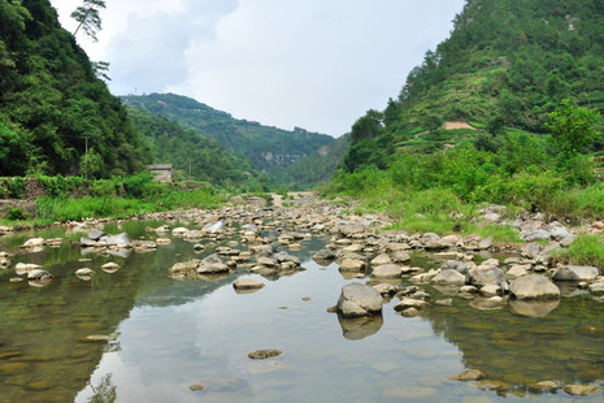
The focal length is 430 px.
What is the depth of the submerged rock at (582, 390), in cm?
412.5
